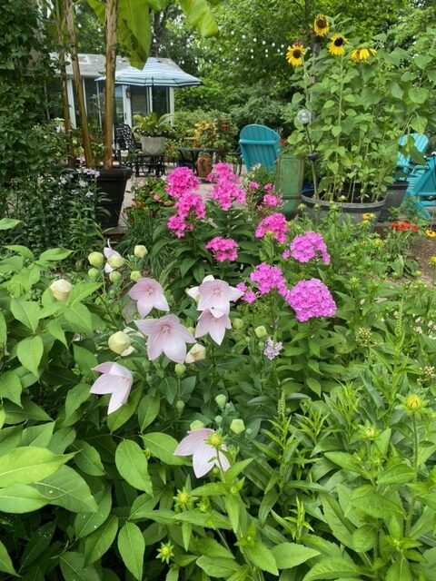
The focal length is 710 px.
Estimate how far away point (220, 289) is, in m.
1.361
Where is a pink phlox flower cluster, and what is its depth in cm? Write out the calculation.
Position in the image: (311, 300)
Endpoints: (287, 294), (335, 307)
Size in the image = sqrt((335 - 287)**2 + (307 - 294)**2) = 50 px
Physical size ~ 11.0 cm
Distance = focal length * physical size / size in the image = 710 * 11.0 / 50 = 156.2 cm
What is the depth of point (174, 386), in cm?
134.9
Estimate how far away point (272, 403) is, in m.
1.494
